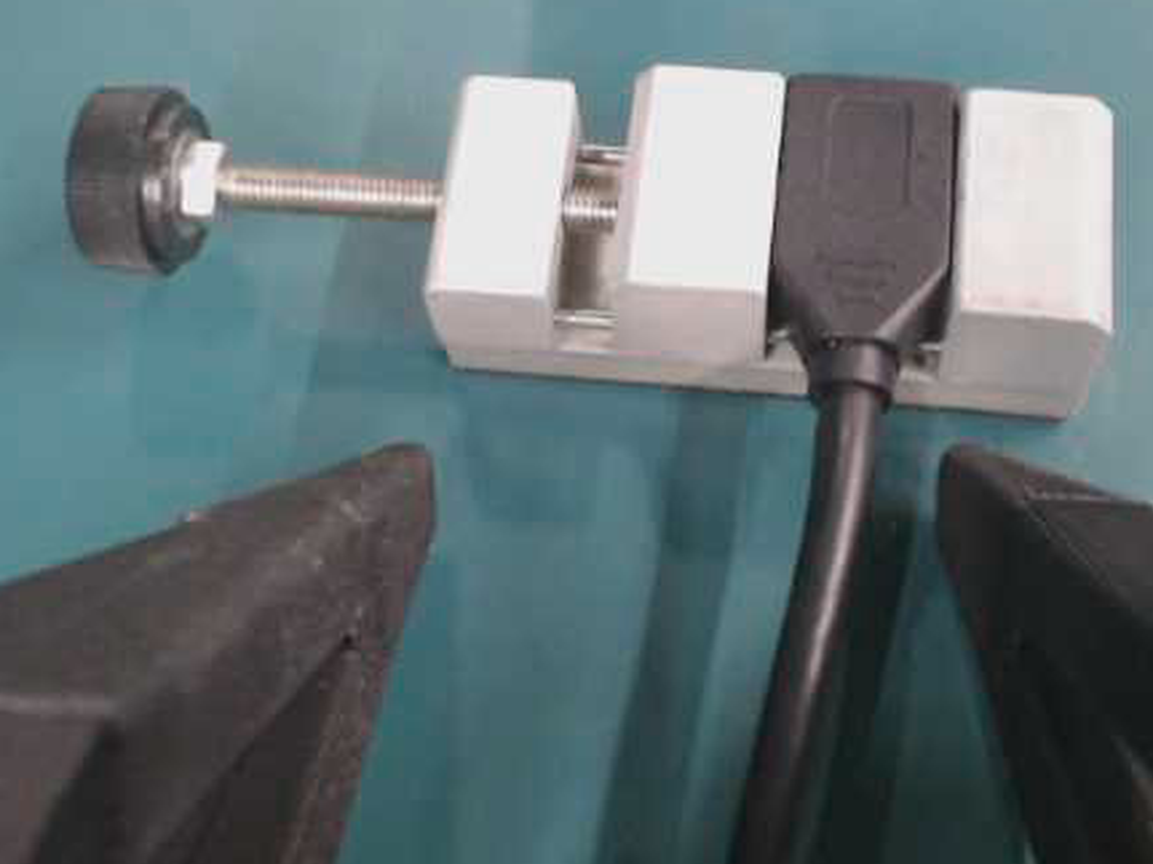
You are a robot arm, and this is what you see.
Could you tell me the width of the connector at [860, 271], in millimeters? 16 mm
